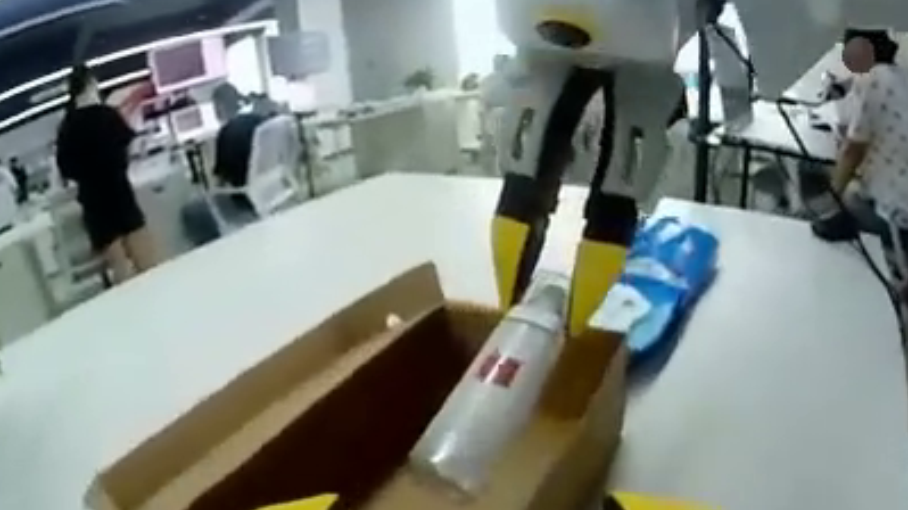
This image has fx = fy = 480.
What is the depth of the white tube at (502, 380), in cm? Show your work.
Physical size ≈ 3.1 cm
Edge pixels: (474, 361), (536, 404)
Size in pixels = √((536 - 474)² + (404 - 361)²) = 75 px
Depth = focal length · physical size / size in pixels = 480 · 3.1 / 75 = 19.8 cm
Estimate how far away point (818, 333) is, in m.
0.417
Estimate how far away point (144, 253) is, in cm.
220.6
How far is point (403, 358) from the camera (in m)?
0.349
